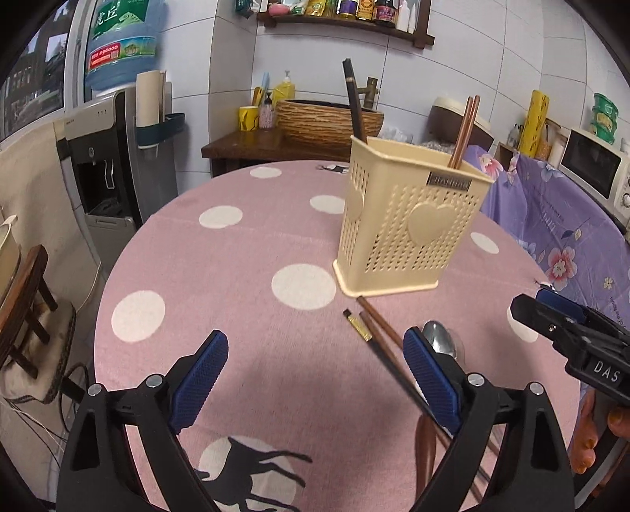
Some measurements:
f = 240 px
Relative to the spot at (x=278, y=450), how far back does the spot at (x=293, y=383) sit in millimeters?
44 mm

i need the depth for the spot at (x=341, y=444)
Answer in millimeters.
141 mm

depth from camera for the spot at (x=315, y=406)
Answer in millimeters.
164 mm

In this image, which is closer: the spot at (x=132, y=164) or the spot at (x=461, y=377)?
the spot at (x=461, y=377)

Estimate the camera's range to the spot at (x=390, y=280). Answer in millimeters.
253 mm

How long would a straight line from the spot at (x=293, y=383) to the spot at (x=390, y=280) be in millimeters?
148 mm

